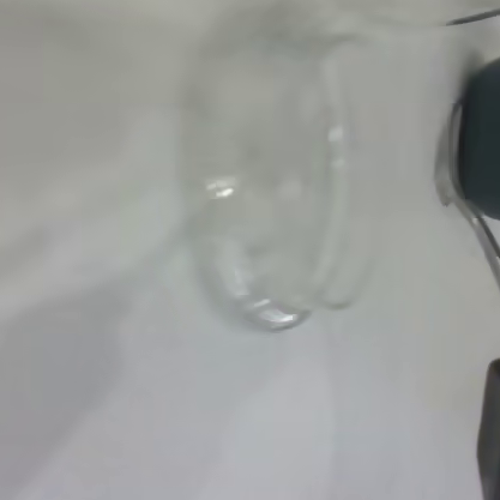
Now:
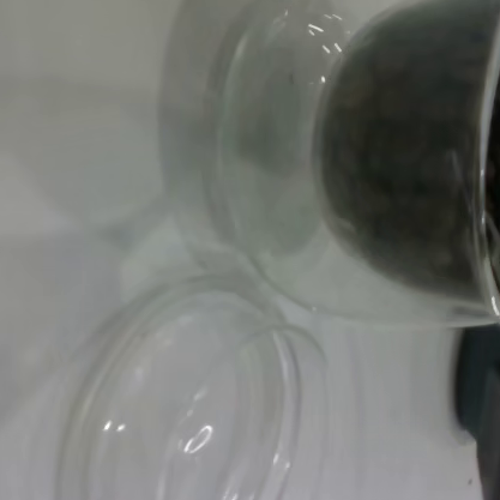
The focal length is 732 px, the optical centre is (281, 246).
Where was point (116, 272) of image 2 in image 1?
[196, 4]
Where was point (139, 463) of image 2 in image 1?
[238, 200]
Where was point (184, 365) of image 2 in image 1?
[259, 109]
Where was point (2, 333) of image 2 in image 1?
[119, 53]
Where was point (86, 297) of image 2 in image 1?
[177, 27]
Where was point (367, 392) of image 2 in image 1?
[395, 161]
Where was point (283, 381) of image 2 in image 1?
[334, 139]
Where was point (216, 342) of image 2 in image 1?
[281, 90]
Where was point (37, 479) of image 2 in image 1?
[166, 203]
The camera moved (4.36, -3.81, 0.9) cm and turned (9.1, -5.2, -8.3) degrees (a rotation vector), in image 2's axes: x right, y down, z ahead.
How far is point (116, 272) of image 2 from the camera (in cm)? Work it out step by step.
In image 1: (196, 4)
Lens distortion: small
Without the rotation = (196, 4) rotated by (-9.1, 5.2, 8.3) degrees = (291, 123)
Disparity in x = 291 - 116 = 175 px
Pixels from centre = 291 - 281 = 10 px
Depth = (focal length * move right - pixels from centre * move ahead) / disparity = (732 * 4.36 - 10 * 0.9) / 175 = (3191.52 - 9) / 175 = 3182.52 / 175 = 18.2 cm
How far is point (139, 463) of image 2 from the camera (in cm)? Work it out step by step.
In image 1: (238, 200)
Lens distortion: small
Without the rotation = (238, 200) rotated by (-9.1, 5.2, 8.3) degrees = (303, 315)
Disparity in x = 303 - 139 = 164 px
Pixels from centre = 303 - 281 = 22 px
Depth = (focal length * move right - pixels from centre * move ahead) / disparity = (732 * 4.36 - 22 * 0.9) / 164 = (3191.52 - 19.8) / 164 = 3171.72 / 164 = 19.3 cm
